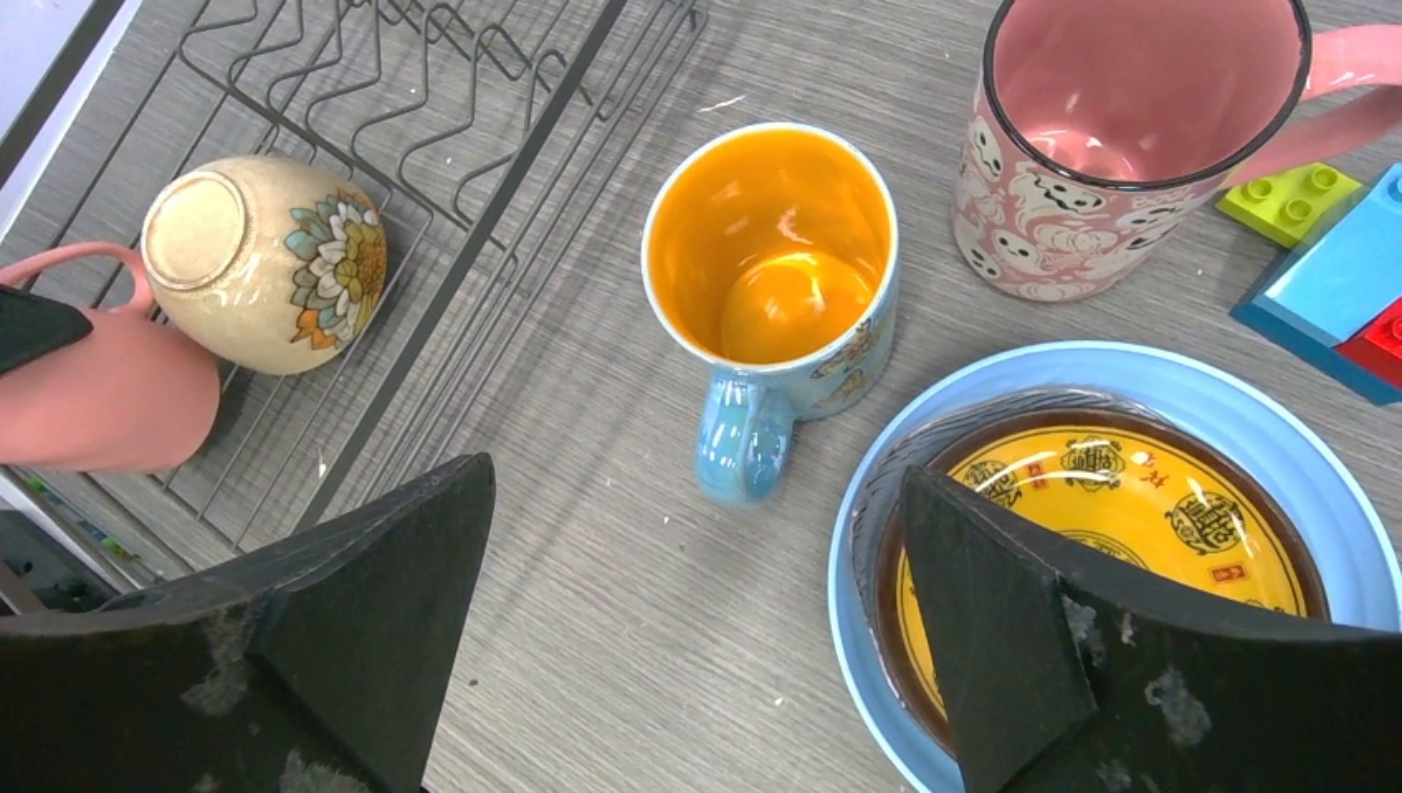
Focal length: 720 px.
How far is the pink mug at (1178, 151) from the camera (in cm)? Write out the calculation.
Physical size ≈ 13.0 cm
Edge pixels: (964, 151), (1346, 151)
Apparent size = 1346 − 964 = 382 px
Depth = focal length × physical size / apparent size = 720 × 13.0 / 382 = 24.5 cm
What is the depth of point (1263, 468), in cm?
26.7
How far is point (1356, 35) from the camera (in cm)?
20.4
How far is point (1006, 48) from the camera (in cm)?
22.7
